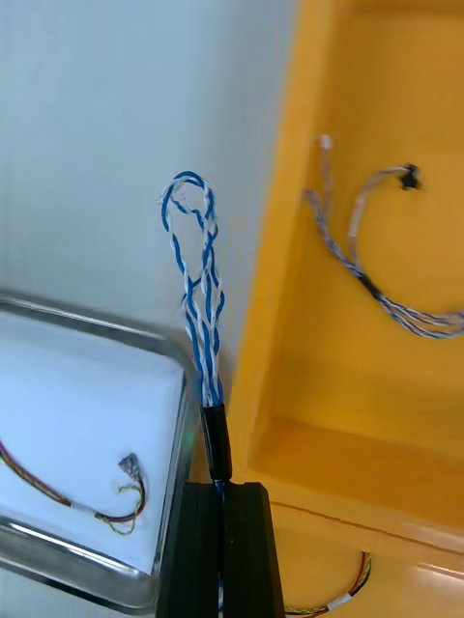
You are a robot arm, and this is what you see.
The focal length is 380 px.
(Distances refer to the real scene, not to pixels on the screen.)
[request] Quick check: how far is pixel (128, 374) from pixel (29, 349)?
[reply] Roughly 9.0 cm.
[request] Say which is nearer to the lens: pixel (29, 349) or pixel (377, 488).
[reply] Pixel (377, 488).
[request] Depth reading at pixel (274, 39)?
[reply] Roughly 23.2 cm.
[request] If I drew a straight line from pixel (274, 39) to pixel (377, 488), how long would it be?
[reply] Roughly 28.3 cm.
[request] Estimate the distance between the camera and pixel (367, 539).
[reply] Roughly 22.1 cm.
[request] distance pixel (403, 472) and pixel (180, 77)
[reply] Roughly 29.7 cm.
